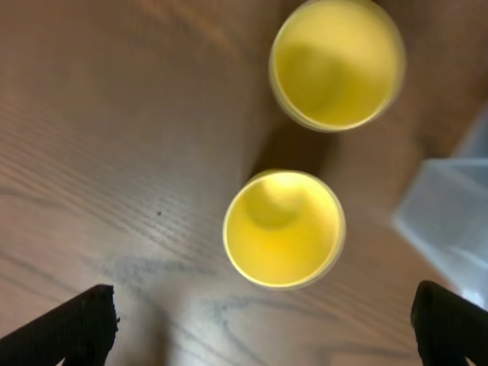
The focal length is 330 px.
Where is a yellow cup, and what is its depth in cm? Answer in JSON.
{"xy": [286, 219], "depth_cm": 29.0}
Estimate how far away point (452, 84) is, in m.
0.280
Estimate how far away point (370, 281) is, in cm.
31.0
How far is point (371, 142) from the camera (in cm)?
28.6
